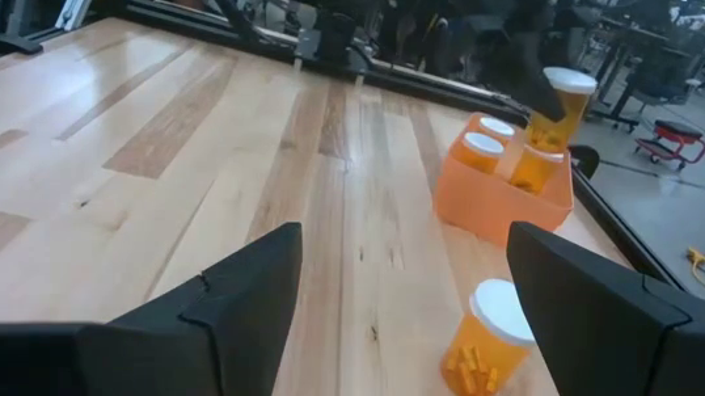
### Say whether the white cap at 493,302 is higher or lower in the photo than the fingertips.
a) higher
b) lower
b

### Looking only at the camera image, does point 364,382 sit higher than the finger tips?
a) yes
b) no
b

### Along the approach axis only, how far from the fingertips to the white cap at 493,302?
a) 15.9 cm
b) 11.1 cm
b

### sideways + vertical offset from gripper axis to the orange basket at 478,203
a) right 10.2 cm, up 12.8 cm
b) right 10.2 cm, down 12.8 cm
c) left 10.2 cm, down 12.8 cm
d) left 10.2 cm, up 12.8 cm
b

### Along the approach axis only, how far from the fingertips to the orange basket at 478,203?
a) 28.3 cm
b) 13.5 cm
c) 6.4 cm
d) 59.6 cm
a

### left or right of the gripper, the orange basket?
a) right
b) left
a

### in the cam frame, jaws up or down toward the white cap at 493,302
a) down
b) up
a

